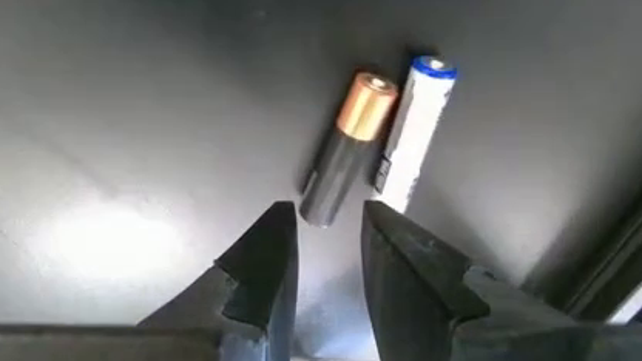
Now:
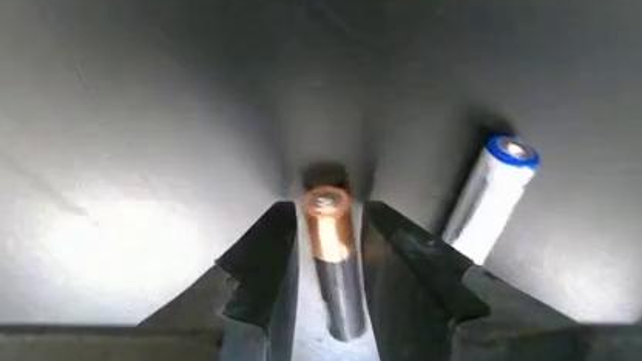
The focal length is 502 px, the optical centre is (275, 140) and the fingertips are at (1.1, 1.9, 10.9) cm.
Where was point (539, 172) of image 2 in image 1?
[458, 81]
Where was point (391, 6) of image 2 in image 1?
out of view
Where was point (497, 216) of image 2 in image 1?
[426, 124]
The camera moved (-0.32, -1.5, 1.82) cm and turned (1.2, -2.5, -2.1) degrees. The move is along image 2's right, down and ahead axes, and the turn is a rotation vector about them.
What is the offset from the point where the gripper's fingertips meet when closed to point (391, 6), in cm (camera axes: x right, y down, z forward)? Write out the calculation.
Match in image 1: out of view, so can't triangulate
Depth by eye ≈ 9.1 cm
Right of the camera = (x - centre x) · depth / focal length = (391 - 275) · 9.1 / 502 = 2.1 cm
Down from the camera = (y - centre y) · depth / focal length = (6 - 140) · 9.1 / 502 = -2.4 cm
From the fingertips = (right, down, depth) - fingertips = (2.1, -2.4, 9.1) - (1.1, 1.9, 10.9) = (1.0, -4.3, -1.8) cm
Would closing now pinch that exact spot? no
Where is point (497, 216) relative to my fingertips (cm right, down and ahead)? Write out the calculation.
Match in image 1: (426, 124)
Lens distortion: small
Without the rotation = (426, 124) rotated by (-1.2, 2.5, 2.1) degrees = (450, 140)
Parallax in y = 140 - 216 = -76 px
Pixels from centre = 140 - 140 = 0 px
Depth = (focal length · move down - pixels from centre · move ahead) / parallax = (502 · (-1.5) - 0 · 1.82) / (-76) = (-753 - 0) / (-76) = -753 / (-76) = 9.9 cm
Right of the camera = (x - centre x) · depth / focal length = (497 - 275) · 9.9 / 502 = 4.4 cm
Down from the camera = (y - centre y) · depth / focal length = (216 - 140) · 9.9 / 502 = 1.5 cm
From the fingertips = (right, down, depth) - fingertips = (4.4, 1.5, 9.9) - (1.1, 1.9, 10.9) = (3.3, -0.4, -1.0) cm
Would closing now pinch that exact spot? maybe
